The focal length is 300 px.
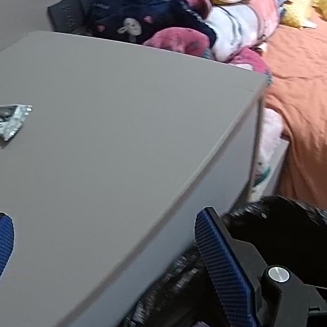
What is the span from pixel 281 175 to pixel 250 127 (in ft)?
1.54

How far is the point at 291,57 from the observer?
2.852 feet

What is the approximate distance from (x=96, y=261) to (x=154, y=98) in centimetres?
19.4

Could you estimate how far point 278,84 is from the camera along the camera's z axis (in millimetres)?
775

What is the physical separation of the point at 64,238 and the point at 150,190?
79 millimetres

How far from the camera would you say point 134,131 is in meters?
0.30

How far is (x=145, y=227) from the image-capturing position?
22.4cm

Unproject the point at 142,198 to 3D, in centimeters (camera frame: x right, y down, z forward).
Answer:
(-1.6, 2.9, 24.2)

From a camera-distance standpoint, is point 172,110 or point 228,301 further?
point 172,110

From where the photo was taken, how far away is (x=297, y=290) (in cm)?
7.6

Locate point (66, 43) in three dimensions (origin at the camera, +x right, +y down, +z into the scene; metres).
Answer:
(-0.167, -0.213, 0.484)

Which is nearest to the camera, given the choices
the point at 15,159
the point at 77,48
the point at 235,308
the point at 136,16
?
the point at 235,308

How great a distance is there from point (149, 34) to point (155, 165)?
39.6 cm

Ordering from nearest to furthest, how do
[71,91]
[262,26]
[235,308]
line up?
[235,308], [71,91], [262,26]

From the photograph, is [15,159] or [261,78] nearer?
[15,159]

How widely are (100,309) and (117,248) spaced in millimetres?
55

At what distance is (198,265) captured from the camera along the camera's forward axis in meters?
0.31

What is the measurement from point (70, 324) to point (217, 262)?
145 mm

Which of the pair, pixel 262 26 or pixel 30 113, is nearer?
pixel 30 113

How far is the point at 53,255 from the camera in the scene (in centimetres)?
21.2

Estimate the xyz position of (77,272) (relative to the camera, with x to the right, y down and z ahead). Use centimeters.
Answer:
(-5.9, 8.0, 20.2)

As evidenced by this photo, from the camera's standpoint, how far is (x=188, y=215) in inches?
10.95

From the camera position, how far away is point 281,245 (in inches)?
13.18
